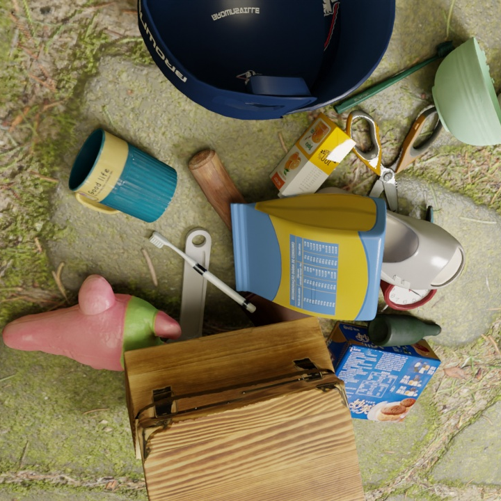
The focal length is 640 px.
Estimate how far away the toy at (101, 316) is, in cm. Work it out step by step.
Endpoints: (2, 337), (180, 328)
Physical span ≈ 24.7 cm
Apparent span = √((180 − 2)² + (337 − 328)²) = 178 px
Distance from the camera = focal length × physical span ÷ apparent span = 640 × 24.7 ÷ 178 = 88.8 cm
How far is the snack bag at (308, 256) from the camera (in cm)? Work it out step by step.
Endpoints: (233, 252), (384, 252)
Physical span ≈ 20.7 cm
Apparent span = 384 − 233 = 151 px
Distance from the camera = focal length × physical span ÷ apparent span = 640 × 20.7 ÷ 151 = 87.7 cm
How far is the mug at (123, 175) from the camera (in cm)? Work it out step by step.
Endpoints: (76, 157), (169, 204)
Physical span ≈ 13.0 cm
Apparent span = √((169 − 76)² + (204 − 157)²) = 104 px
Distance from the camera = focal length × physical span ÷ apparent span = 640 × 13.0 ÷ 104 = 80.0 cm
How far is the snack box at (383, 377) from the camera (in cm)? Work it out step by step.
Endpoints: (331, 361), (440, 361)
Physical span ≈ 19.4 cm
Apparent span = 440 − 331 = 109 px
Distance from the camera = focal length × physical span ÷ apparent span = 640 × 19.4 ÷ 109 = 113.9 cm
